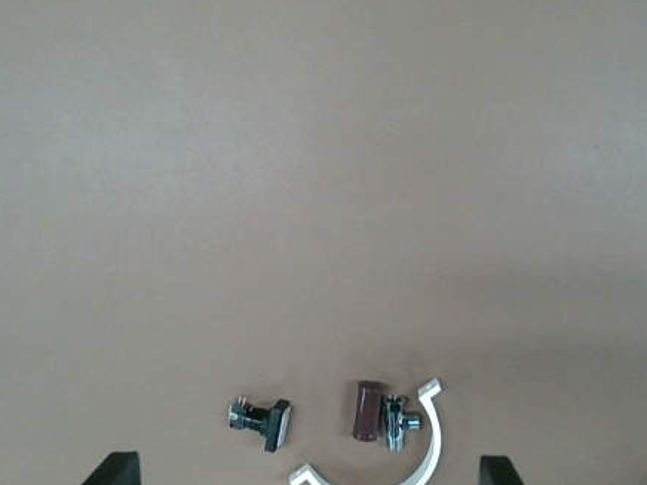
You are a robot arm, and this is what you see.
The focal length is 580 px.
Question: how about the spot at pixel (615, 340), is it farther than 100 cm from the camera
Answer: No

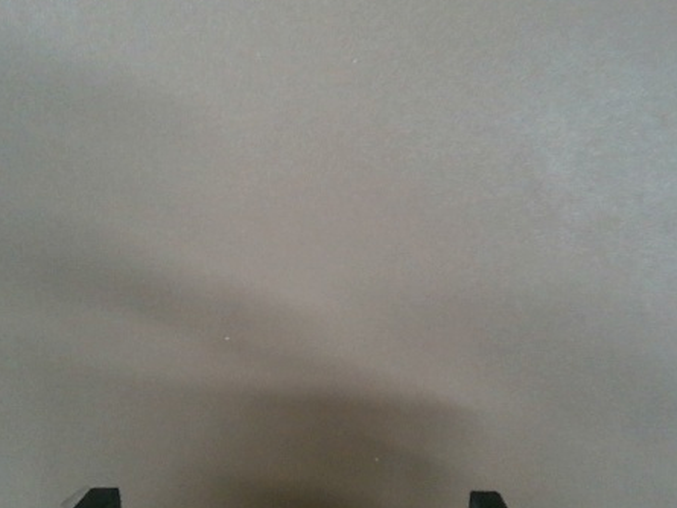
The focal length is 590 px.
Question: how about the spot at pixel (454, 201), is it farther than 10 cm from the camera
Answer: Yes

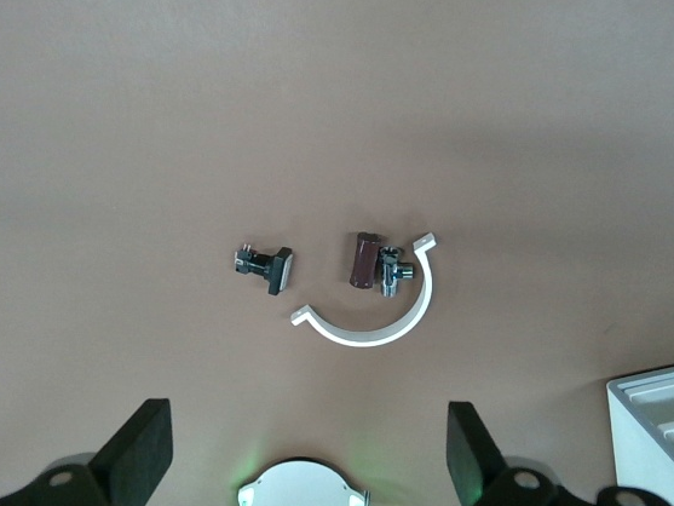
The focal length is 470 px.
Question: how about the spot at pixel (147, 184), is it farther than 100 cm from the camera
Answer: No

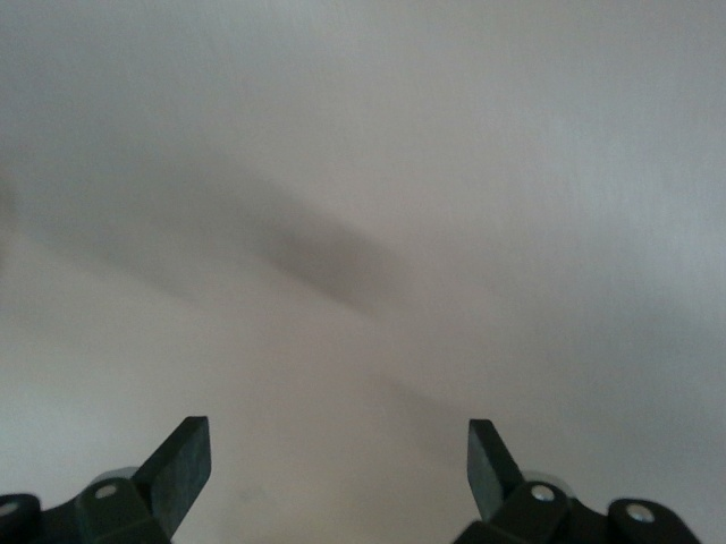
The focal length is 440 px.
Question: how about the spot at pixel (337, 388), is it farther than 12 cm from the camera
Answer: Yes

